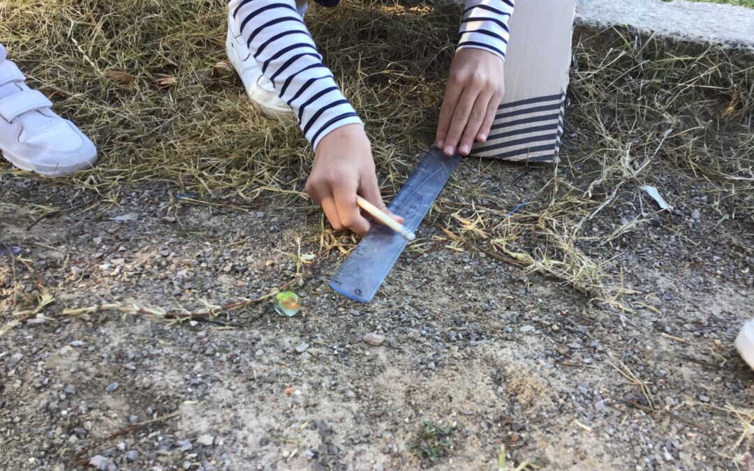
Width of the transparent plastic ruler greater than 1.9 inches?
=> no
